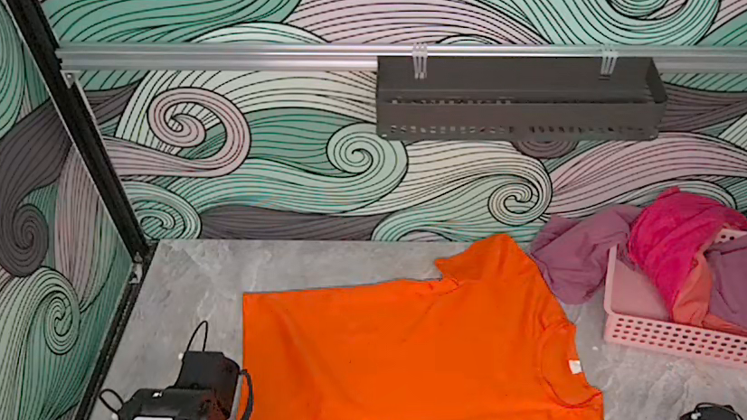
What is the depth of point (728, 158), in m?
1.13
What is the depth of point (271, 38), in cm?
95.1
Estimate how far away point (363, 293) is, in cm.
116.5
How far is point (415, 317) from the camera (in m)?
1.11
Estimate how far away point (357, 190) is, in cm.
117.8
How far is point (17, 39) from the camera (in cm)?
92.1
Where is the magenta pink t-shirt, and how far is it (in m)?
(671, 234), 1.089 m
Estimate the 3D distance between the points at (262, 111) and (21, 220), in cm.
38.6
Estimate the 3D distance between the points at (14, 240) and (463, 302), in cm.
68.3
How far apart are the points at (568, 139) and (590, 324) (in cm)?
31.7
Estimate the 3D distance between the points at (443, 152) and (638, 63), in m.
0.34
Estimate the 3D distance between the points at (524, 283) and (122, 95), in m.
0.73
